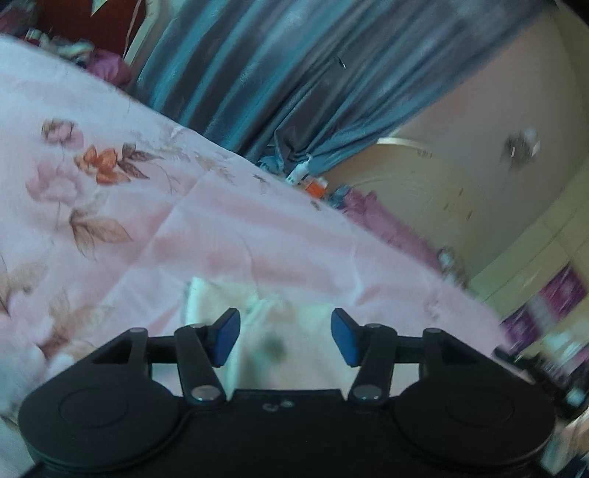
### Are the camera and the point at (x=125, y=135) separated by more than 20 inches? (Y/N)
N

### Pick the farther one: the small cream garment at pixel (x=265, y=331) or the point at (x=219, y=391).
the small cream garment at pixel (x=265, y=331)

### What distance is the point at (x=411, y=170) from the camera at? A rough figure will do. Don't use digits.
sixty inches

### Is the point at (x=118, y=289) further away from the camera than the point at (x=115, y=198)? (Y/N)
N

### Hey, which is nearer the camera, the point at (x=102, y=170) or the point at (x=361, y=390)?
the point at (x=361, y=390)

